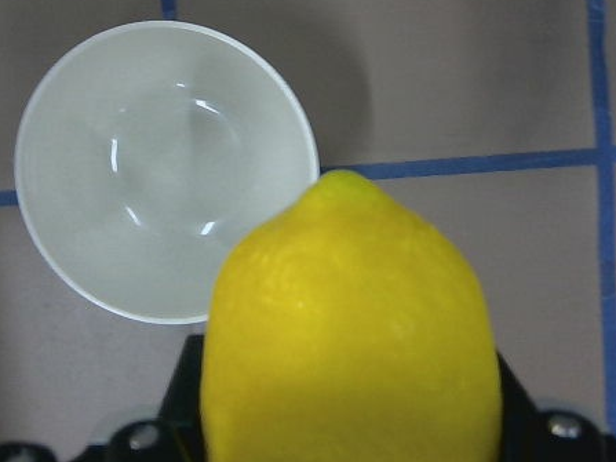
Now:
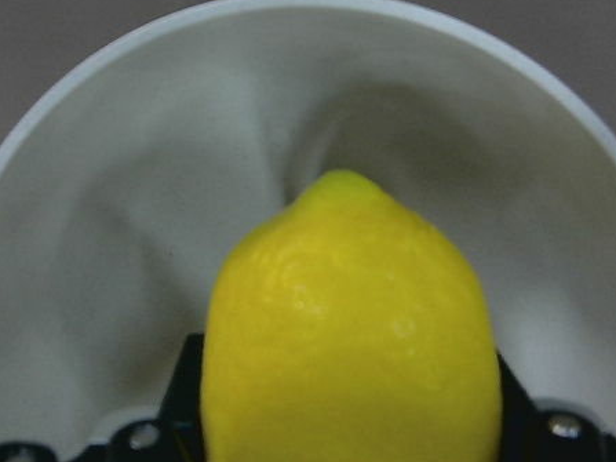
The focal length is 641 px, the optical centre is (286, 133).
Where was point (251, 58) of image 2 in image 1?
[143, 48]
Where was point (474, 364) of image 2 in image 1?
on the gripper
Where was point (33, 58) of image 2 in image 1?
[41, 55]
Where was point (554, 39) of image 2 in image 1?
[304, 29]
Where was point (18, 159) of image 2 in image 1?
[43, 96]
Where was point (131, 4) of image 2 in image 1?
[90, 24]
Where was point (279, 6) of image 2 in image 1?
[147, 26]
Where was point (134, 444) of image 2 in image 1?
on the gripper
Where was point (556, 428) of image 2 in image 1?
on the gripper
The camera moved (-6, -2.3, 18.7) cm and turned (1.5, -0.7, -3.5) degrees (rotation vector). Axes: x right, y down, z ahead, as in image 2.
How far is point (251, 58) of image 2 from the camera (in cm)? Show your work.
Same point in image 1: (143, 48)
Lens distortion: small
Without the rotation = (143, 48) rotated by (-1.5, 0.7, 3.5) degrees = (157, 57)
Shift in x = 157 − 251 = -94 px
Pixels from centre = 157 − 286 = -129 px
Depth = (focal length × move right − pixels from centre × move ahead) ÷ shift = (641 × (-6) − (-129) × 18.7) ÷ (-94) = (-3846 − (-2412.3)) ÷ (-94) = -1433.7 ÷ (-94) = 15.3 cm
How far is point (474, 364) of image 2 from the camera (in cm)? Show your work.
Same point in image 1: it moves with the camera, so can't triangulate
Depth ≈ 11.7 cm
